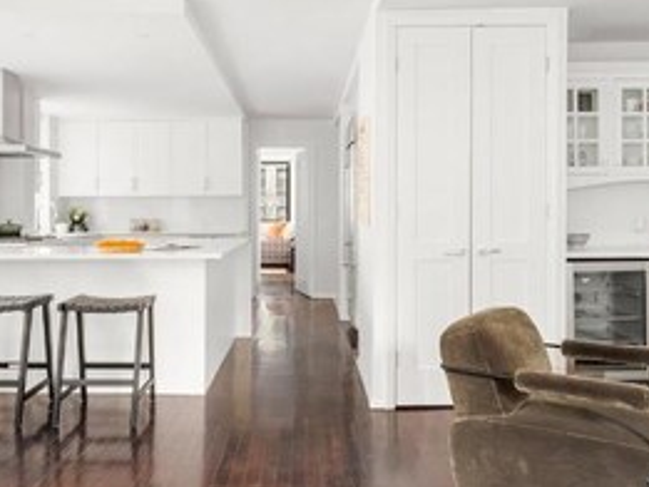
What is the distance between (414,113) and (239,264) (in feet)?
10.9

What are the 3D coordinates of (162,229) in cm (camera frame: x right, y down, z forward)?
(-213, -18, 993)

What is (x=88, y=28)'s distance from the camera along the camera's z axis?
16.9 feet

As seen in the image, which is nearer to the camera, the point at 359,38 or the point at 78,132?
the point at 359,38

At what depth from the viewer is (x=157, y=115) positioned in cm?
932

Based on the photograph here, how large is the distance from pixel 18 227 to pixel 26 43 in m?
2.04

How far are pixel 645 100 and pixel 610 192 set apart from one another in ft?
2.56

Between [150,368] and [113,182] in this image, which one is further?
[113,182]

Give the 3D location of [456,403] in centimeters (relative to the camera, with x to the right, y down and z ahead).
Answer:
(56, 67, 310)

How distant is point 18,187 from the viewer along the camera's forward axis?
7714mm

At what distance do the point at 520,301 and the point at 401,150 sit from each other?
4.06ft

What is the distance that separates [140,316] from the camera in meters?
4.59

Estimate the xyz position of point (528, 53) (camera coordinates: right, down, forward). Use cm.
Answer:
(130, -121, 469)

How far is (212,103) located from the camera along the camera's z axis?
842 centimetres

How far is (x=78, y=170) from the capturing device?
9.60 m

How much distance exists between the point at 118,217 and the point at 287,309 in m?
2.58

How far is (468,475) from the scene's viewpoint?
9.75 feet

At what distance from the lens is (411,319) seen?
15.7ft

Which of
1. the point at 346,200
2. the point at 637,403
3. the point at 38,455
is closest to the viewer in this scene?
the point at 637,403

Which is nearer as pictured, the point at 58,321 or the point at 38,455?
the point at 38,455

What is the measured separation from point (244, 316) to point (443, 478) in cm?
447

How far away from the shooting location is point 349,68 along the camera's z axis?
23.7ft

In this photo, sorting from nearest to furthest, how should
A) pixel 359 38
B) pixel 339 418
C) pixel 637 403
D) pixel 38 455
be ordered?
pixel 637 403 < pixel 38 455 < pixel 339 418 < pixel 359 38
